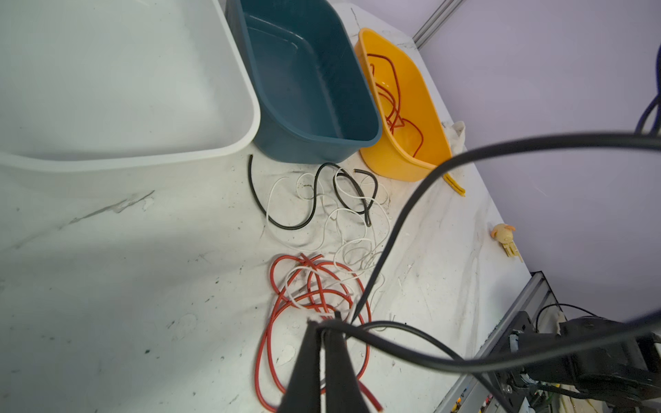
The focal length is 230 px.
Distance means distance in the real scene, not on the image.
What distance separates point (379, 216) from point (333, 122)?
0.479 ft

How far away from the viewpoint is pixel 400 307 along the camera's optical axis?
29.1cm

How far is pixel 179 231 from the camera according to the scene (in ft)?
0.623

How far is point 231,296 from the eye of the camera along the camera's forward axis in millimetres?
193

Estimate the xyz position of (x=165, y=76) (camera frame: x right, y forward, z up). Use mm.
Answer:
(-156, 227, 116)

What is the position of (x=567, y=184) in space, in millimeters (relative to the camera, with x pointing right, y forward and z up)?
(567, 541, 40)

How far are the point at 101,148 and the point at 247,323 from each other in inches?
6.76

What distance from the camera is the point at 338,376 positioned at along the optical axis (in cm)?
6.6

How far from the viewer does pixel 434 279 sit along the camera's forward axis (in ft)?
1.135

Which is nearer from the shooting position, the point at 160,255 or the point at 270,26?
the point at 160,255

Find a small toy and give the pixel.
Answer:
(504, 232)

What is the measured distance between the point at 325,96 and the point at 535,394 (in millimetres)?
554

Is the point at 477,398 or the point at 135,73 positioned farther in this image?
the point at 477,398

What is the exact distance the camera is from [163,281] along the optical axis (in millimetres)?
172

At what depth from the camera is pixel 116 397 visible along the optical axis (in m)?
0.140

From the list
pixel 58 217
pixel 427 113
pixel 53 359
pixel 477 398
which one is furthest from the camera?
pixel 427 113

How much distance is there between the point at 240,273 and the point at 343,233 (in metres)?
0.126

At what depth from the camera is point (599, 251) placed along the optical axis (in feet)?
1.691

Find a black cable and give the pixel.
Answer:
(291,228)
